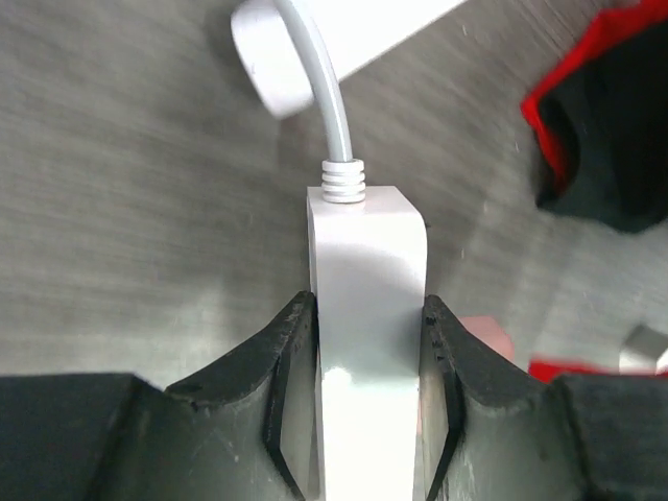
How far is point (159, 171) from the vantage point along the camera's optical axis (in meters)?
0.140

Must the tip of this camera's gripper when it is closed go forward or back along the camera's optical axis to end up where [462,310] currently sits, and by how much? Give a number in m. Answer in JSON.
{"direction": "forward", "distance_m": 0.091}

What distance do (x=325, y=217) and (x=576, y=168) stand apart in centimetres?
16.0

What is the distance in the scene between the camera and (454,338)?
10.0 centimetres

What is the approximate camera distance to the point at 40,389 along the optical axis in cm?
3.6

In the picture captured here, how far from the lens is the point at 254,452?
66 millimetres

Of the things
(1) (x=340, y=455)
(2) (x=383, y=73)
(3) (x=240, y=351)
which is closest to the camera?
(3) (x=240, y=351)

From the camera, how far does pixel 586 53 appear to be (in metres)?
0.229

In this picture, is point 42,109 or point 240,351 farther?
point 42,109

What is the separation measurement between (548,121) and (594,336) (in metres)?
0.214

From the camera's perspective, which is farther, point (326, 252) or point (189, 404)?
point (326, 252)

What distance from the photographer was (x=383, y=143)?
18.2 centimetres

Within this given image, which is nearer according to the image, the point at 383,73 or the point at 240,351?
the point at 240,351

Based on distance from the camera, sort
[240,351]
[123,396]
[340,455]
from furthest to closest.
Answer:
1. [340,455]
2. [240,351]
3. [123,396]

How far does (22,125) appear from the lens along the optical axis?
0.120 metres

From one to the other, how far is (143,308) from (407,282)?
85 mm

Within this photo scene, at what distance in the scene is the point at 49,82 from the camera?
12.0 cm

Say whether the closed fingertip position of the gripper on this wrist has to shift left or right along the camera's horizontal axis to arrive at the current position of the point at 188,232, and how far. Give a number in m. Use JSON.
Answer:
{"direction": "left", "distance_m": 0.057}

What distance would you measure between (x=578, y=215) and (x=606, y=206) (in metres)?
0.018

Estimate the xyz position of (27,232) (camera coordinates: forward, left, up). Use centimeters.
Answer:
(12.6, 8.1, 0.5)

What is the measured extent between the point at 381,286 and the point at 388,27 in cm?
7.3

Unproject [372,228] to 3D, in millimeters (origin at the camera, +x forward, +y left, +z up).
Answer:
(117, -10, 6)

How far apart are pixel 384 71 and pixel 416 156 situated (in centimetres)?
3.8

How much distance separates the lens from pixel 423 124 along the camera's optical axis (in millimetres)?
190

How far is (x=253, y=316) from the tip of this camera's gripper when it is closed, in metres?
0.046

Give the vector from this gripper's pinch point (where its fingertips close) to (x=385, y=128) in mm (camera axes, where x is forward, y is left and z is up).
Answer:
(31, -10, 68)

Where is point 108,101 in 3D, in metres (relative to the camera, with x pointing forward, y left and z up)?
(0.128, 0.061, 0.041)
